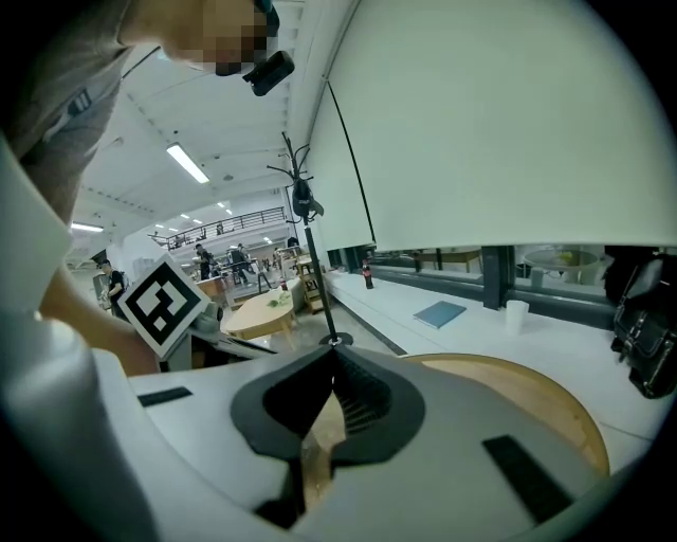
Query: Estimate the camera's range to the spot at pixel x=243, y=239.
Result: 3.929 m
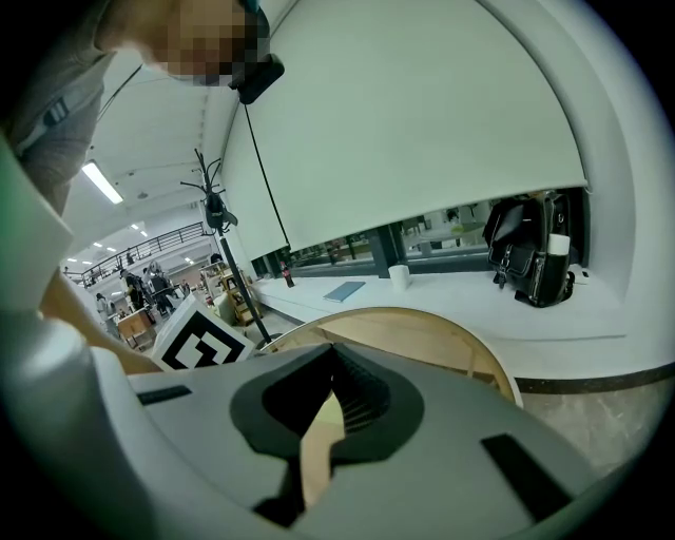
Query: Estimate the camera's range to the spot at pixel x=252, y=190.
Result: 1.544 m
